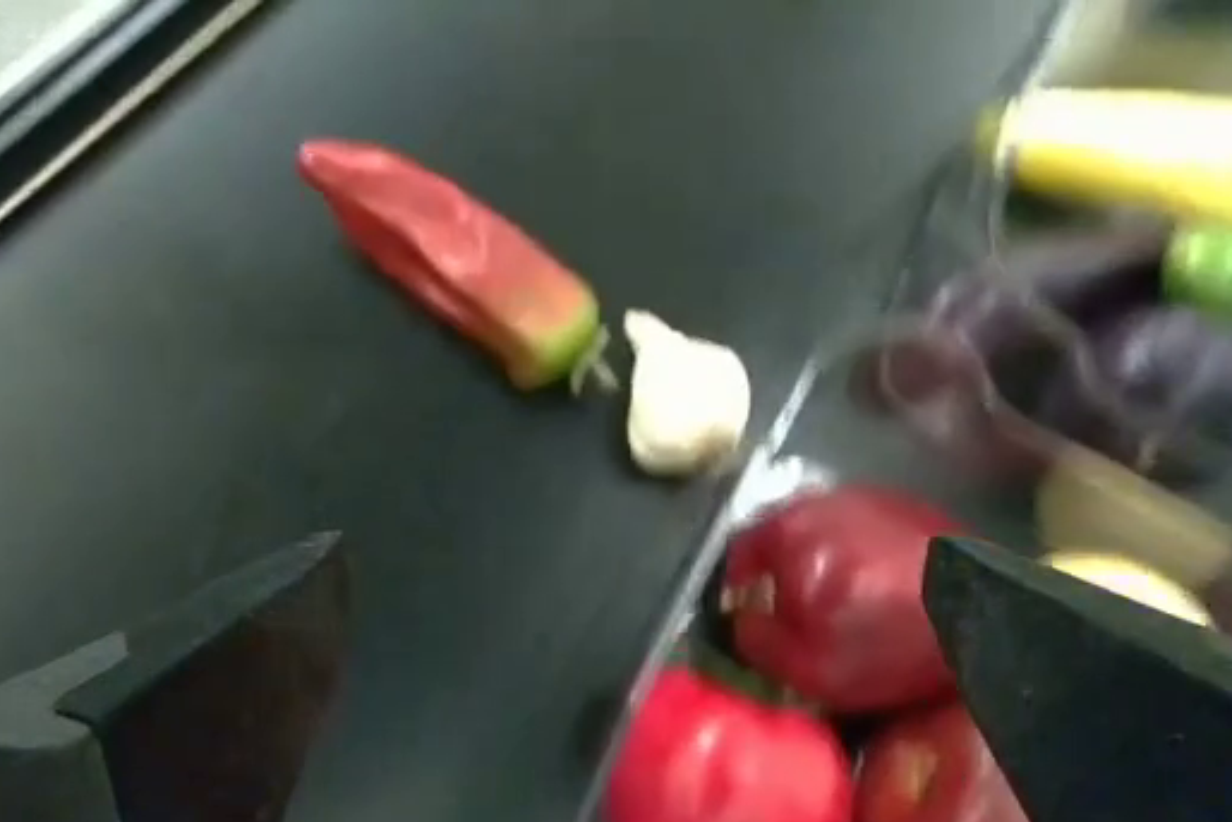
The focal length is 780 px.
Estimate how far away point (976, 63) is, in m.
0.35
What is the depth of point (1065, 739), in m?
0.08
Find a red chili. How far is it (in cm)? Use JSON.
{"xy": [449, 255], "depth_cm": 27.2}
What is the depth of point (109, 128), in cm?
30.9
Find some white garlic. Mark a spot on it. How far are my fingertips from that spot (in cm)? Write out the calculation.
Where the fingertips would meet: pixel (650, 573), depth ≈ 11.0 cm
White garlic: pixel (681, 396), depth ≈ 26.4 cm
Ahead = object depth - fingertip depth = 26.4 - 11.0 = 15.4 cm
Right of the fingertips ≈ 2.5 cm
Down from the fingertips ≈ -3.3 cm
Distance = √(ahead² + right² + down²) = √(15.4² + 2.5² + (-3.3)²) = 15.9 cm
